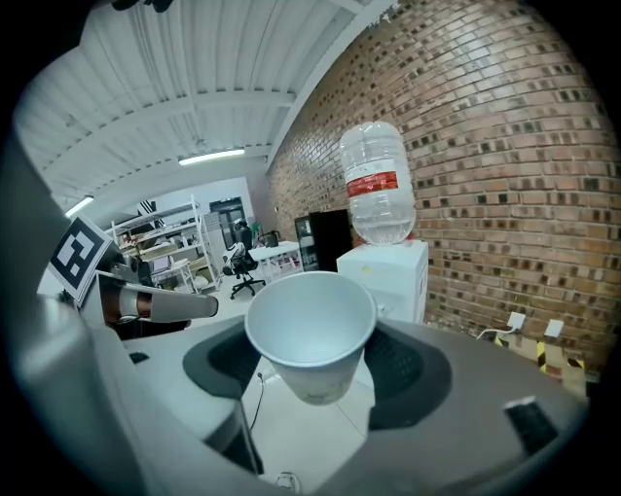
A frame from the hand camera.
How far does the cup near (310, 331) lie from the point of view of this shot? ~10.0 centimetres.
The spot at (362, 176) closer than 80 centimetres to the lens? Yes.
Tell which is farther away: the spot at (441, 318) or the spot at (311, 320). The spot at (441, 318).
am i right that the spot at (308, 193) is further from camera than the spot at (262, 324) Yes.
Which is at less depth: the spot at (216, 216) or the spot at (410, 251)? The spot at (410, 251).
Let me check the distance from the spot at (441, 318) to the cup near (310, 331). ~112.2 centimetres.
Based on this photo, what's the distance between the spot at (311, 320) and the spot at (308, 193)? ~192.6 centimetres.
